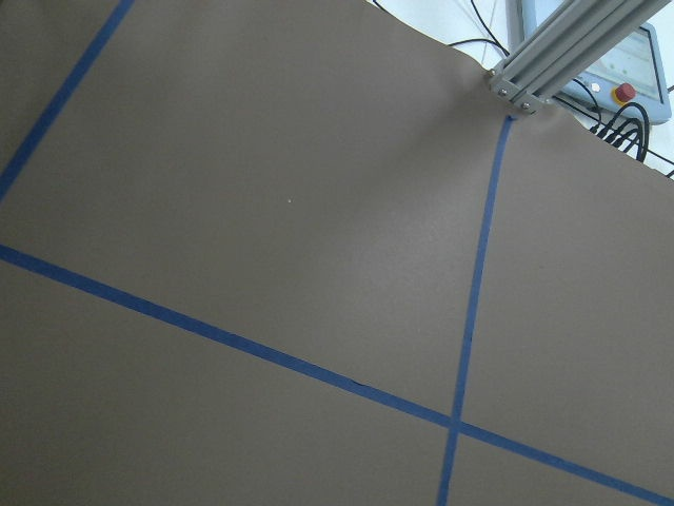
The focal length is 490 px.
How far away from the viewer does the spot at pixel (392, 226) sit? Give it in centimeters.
46.5 cm
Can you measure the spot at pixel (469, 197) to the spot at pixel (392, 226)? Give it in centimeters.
10.1 cm
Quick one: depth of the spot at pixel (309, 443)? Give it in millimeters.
378 mm
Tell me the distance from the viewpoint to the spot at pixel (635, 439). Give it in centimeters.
49.1 cm
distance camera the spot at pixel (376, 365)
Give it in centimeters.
41.7 cm
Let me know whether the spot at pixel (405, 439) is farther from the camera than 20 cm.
yes
